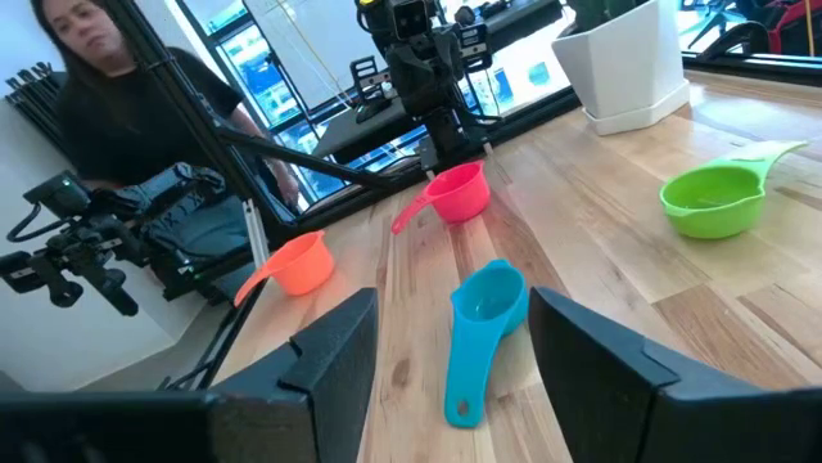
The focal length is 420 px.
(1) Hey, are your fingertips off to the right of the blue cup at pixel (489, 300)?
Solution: No.
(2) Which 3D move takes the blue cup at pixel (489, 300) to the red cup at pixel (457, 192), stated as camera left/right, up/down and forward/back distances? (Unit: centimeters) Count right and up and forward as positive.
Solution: -1.3, +10.5, +15.1
